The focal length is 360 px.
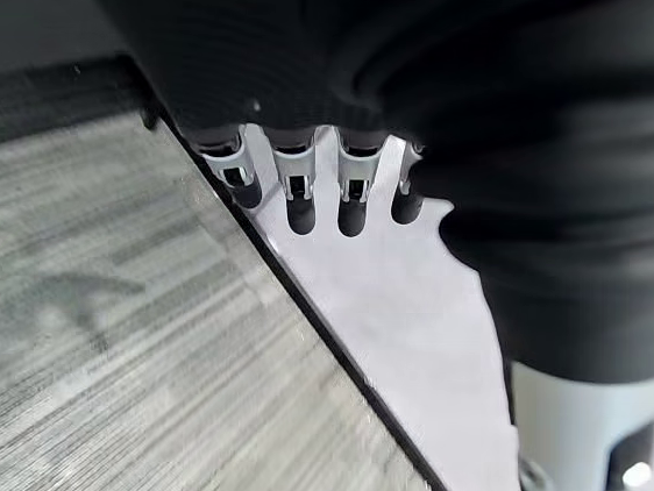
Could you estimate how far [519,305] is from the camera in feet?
0.208

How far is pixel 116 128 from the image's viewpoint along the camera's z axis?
698 millimetres

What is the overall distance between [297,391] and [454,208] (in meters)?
0.699

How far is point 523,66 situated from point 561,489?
0.087 m

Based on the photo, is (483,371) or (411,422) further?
(411,422)

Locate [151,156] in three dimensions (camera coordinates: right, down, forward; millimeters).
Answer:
(-326, -164, 712)

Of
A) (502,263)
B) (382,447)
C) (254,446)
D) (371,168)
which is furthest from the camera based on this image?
(382,447)

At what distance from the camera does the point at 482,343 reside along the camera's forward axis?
518 millimetres

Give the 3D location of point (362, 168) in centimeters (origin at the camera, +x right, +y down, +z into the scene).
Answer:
(1.5, -3.1, 15.1)

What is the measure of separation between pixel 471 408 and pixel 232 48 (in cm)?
66.0

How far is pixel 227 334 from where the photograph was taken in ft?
2.173

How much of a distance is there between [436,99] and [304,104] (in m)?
0.034

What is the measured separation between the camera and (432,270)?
52.5 cm

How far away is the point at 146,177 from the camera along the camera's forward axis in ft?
2.266

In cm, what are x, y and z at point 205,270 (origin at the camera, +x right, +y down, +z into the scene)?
(-22.6, 4.8, 68.6)

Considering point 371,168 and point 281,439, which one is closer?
point 371,168

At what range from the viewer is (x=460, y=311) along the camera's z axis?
52.2 cm

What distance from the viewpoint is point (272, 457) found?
0.626 m

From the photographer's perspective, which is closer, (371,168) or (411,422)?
(371,168)

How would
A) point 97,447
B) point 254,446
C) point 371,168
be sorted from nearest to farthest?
point 371,168, point 97,447, point 254,446

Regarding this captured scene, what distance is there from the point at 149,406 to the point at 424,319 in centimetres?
45.2

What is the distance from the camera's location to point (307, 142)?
0.468 feet

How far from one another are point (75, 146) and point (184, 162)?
6.87 inches
